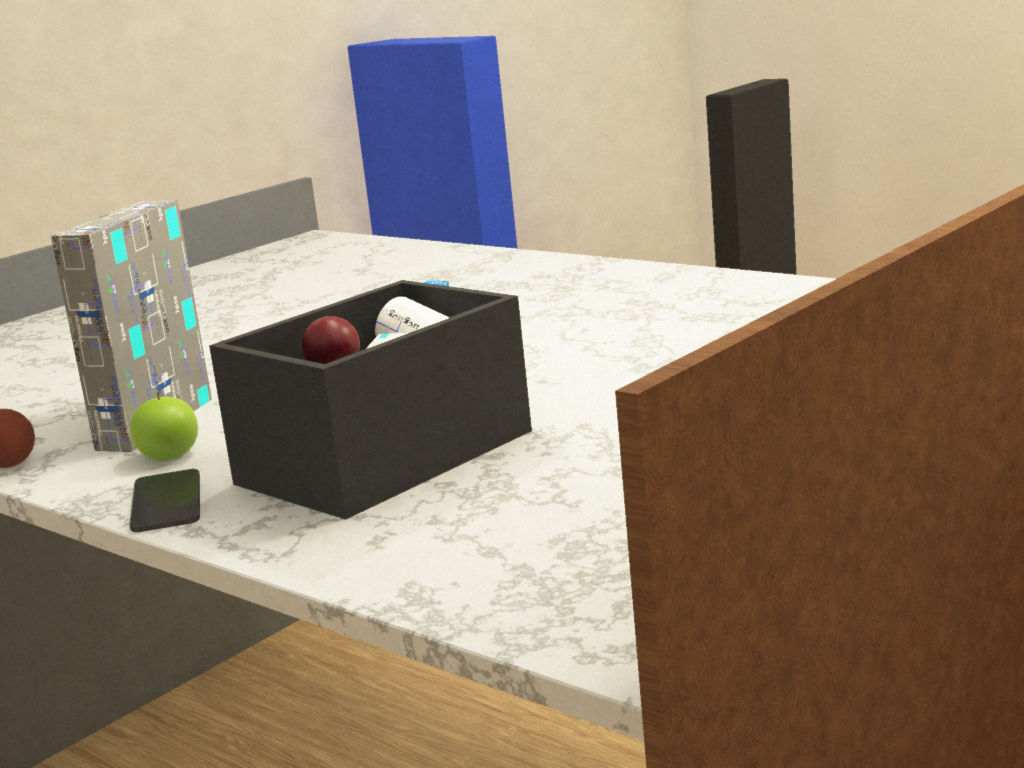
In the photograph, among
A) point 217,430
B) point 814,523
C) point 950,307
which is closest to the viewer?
point 814,523

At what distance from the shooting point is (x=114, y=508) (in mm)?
1657

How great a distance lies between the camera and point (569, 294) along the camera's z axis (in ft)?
7.72

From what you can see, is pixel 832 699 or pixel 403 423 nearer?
pixel 832 699

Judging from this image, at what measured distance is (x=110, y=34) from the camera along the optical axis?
13.178 ft

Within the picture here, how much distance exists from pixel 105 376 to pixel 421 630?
703mm

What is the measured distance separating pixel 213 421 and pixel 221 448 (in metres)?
0.11

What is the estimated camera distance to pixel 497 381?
1.70m

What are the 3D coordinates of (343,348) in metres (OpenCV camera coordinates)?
(-0.192, -0.040, 1.655)

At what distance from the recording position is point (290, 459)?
1.59 meters

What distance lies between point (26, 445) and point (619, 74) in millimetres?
3399

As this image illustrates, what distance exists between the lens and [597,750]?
2.57 m

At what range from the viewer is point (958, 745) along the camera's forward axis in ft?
5.13

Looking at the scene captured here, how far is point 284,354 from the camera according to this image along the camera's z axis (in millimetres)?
1704

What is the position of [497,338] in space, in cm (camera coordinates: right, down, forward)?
(-1.7, -5.3, 169.2)

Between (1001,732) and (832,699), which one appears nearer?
(832,699)

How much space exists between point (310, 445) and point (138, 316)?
0.41m
